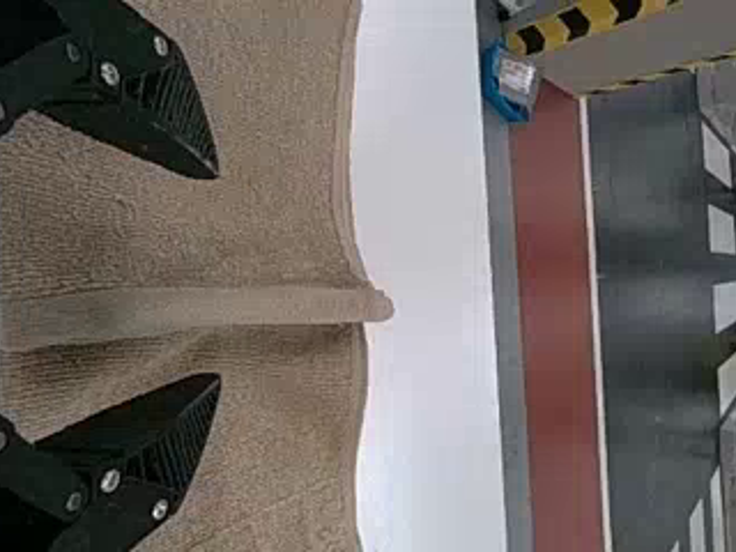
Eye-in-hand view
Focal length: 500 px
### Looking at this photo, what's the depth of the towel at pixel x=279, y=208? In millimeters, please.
284 millimeters

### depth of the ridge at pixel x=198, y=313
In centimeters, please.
22.8 centimeters

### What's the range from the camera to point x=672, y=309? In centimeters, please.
410.2 centimeters

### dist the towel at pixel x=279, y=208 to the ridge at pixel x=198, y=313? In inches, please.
3.2 inches

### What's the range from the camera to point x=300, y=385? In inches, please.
11.1 inches

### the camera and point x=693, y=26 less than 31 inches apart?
no

